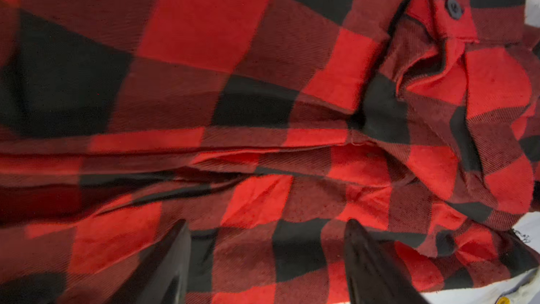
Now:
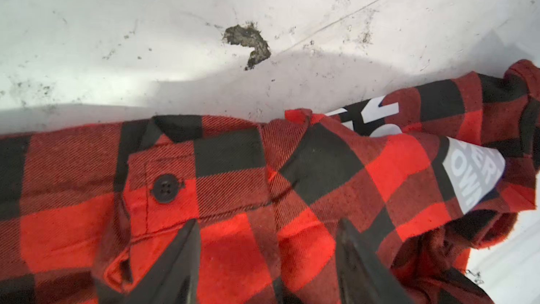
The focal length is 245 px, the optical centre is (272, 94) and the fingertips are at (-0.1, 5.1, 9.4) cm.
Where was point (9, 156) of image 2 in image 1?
out of view
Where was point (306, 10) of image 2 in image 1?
out of view
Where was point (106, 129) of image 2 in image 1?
out of view
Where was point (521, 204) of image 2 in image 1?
out of view
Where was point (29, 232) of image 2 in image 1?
[339, 46]
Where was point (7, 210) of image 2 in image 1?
[337, 15]
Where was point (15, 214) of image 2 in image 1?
[340, 21]
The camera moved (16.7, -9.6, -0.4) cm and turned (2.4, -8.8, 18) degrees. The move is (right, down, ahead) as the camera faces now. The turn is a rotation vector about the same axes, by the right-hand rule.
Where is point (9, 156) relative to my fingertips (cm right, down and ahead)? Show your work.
Match in image 1: out of view, so can't triangulate
Depth ≈ 12.1 cm
Right of the camera ≈ -13.1 cm
Down from the camera ≈ 2.9 cm
Offset = (right, down, depth) − fingertips = (-13.1, 2.9, 12.1) − (-0.1, 5.1, 9.4) = (-13.0, -2.2, 2.7) cm
Would closing now pinch that exact spot? no
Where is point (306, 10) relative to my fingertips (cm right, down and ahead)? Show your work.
Match in image 1: out of view, so can't triangulate
Depth ≈ 16.6 cm
Right of the camera ≈ 2.3 cm
Down from the camera ≈ -5.3 cm
Offset = (right, down, depth) − fingertips = (2.3, -5.3, 16.6) − (-0.1, 5.1, 9.4) = (2.4, -10.4, 7.2) cm
Would closing now pinch that exact spot? no
